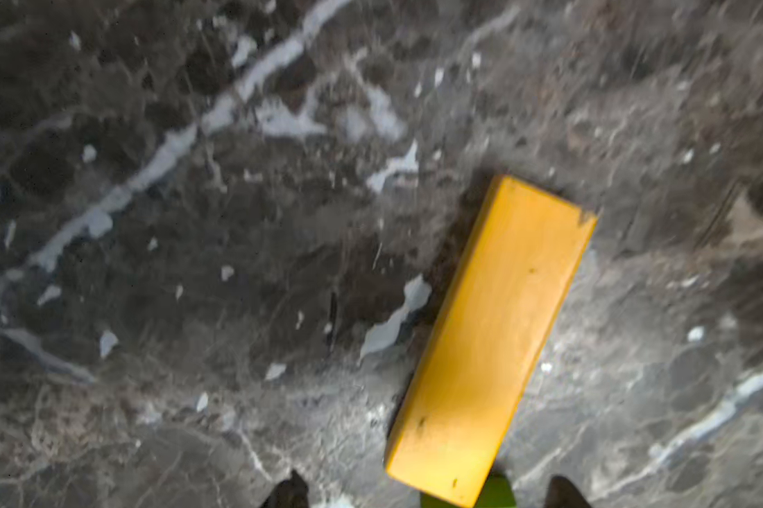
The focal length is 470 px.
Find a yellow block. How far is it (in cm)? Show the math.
Pixel: (530, 233)
Edges: (421, 490), (548, 194)
Span in pixels = sqrt((548 - 421)^2 + (490 - 194)^2) = 322 px
Physical span ≈ 9.0 cm
Distance from the camera = focal length * physical span / span in pixels = 470 * 9.0 / 322 = 13.1 cm
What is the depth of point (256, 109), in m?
0.142
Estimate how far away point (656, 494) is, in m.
0.156
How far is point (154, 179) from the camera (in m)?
0.144
